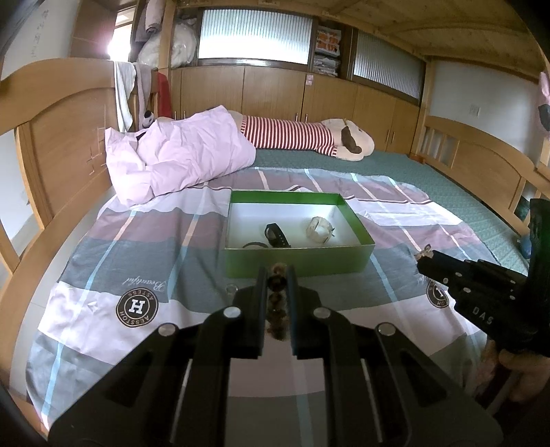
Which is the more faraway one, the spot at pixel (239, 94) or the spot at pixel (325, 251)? The spot at pixel (239, 94).
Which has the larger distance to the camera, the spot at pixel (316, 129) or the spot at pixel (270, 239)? The spot at pixel (316, 129).
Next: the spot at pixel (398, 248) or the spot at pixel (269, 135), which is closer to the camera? The spot at pixel (398, 248).
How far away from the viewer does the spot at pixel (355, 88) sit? About 1171mm.
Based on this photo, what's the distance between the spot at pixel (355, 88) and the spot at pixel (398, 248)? About 1223mm.
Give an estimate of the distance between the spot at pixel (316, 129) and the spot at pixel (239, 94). About 505mm.
